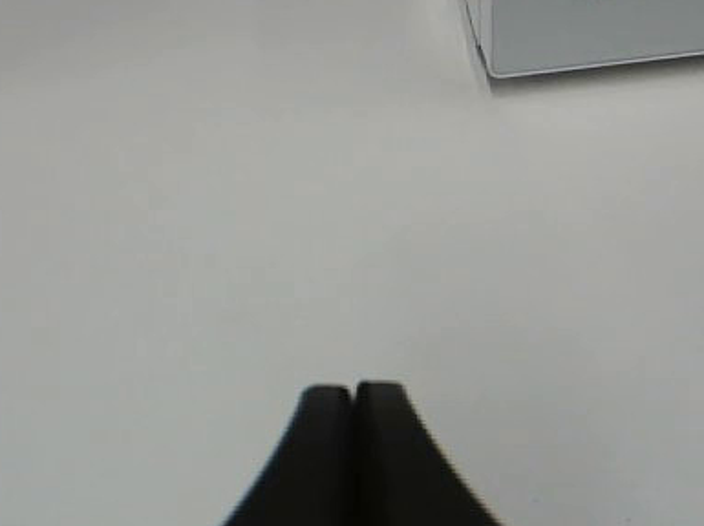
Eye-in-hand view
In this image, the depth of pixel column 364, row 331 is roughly 436 mm.
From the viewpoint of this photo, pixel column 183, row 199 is 503 mm away.
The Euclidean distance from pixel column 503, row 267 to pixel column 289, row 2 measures 270 mm.
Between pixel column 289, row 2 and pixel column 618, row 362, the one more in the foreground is pixel column 618, row 362.
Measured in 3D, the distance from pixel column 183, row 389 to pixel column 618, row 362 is 200 mm.
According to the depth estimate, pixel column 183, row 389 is 425 mm from the camera.
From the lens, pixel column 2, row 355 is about 449 mm away.
